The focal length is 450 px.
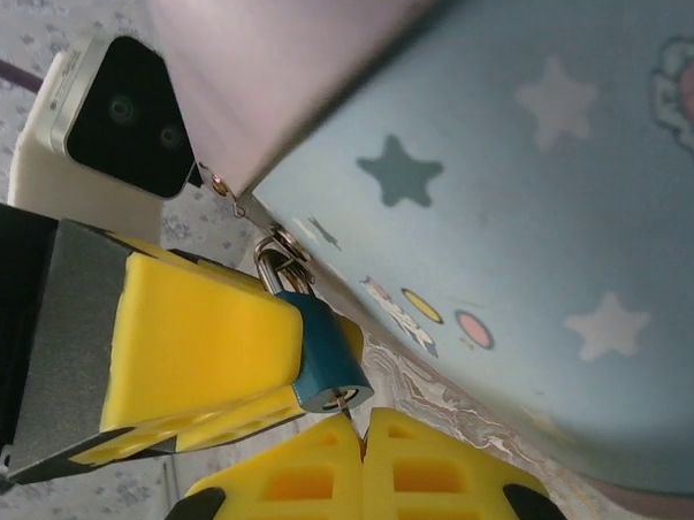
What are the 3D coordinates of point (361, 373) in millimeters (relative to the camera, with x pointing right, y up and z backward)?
(3, -24, -96)

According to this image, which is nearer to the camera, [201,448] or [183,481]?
[201,448]

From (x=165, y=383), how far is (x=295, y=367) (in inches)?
0.96

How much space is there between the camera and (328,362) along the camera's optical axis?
90 millimetres

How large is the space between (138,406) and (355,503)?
46 millimetres

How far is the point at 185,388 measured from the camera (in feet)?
0.278

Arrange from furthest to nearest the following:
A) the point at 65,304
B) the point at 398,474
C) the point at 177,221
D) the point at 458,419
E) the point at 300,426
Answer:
the point at 177,221, the point at 300,426, the point at 458,419, the point at 65,304, the point at 398,474

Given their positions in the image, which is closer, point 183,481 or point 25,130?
point 25,130

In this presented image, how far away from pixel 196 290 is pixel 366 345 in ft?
0.635

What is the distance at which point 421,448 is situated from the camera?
0.244 ft

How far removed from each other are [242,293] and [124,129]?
85 millimetres

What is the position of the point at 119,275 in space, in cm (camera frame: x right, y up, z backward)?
(-4.6, -0.3, -9.0)

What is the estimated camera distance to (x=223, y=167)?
0.090 meters

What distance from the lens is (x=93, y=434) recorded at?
0.082m

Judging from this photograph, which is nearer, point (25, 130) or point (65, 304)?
point (65, 304)

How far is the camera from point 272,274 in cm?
10.4

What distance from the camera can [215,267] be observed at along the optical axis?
0.482ft

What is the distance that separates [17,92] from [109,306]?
2.206 feet

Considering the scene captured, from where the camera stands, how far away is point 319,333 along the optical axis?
93mm

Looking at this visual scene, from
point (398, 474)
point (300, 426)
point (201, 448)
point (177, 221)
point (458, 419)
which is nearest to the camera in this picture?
point (398, 474)

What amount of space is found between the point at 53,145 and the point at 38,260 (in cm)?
3.9

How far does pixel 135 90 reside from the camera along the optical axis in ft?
0.455

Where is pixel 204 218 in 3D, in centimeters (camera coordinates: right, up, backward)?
(-21.7, 6.4, -69.0)
